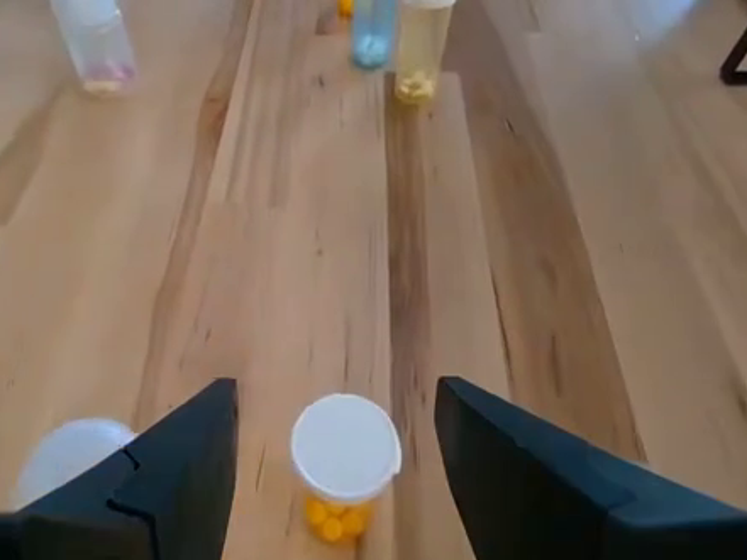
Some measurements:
Q: vertical offset of the white cap near 344,440 from the tool axis in the end effector's frame?
A: 0.021 m down in the wrist view.
